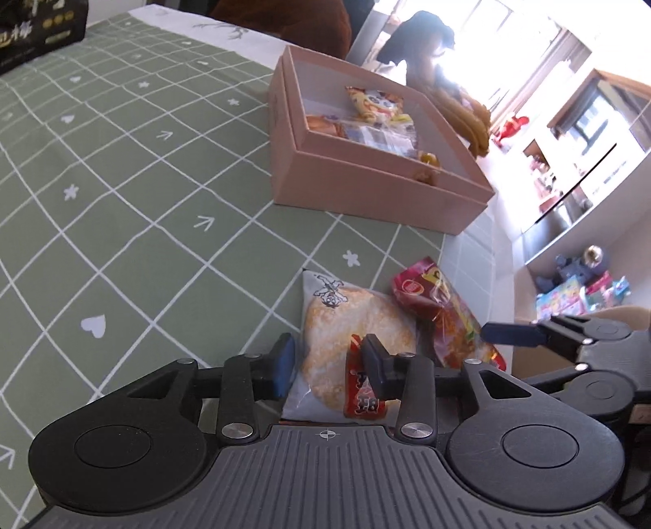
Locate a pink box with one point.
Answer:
(366, 187)

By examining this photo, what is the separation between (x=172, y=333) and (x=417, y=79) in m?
2.01

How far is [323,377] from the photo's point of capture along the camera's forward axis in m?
0.14

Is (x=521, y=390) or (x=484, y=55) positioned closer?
(x=521, y=390)

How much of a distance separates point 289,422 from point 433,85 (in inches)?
80.21

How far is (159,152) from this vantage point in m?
0.21

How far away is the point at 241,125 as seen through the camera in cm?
26.6

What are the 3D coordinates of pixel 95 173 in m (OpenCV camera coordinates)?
(-0.174, -0.073, 0.174)

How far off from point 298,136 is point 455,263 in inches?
7.44

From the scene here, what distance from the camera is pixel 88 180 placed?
0.552 feet

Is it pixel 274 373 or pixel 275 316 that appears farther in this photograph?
pixel 275 316

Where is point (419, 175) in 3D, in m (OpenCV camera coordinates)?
(0.073, -0.073, 0.222)

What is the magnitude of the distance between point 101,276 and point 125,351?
0.05m

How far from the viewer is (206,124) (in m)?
0.25

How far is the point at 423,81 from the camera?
5.174 feet

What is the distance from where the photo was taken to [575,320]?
0.18 m

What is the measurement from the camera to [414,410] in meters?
0.07

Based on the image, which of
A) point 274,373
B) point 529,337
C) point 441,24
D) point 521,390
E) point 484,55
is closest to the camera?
point 521,390

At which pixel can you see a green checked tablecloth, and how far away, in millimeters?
[122,204], 172 millimeters

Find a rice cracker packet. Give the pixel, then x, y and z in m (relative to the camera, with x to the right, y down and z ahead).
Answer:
[346,346], at (0.011, 0.039, 0.151)
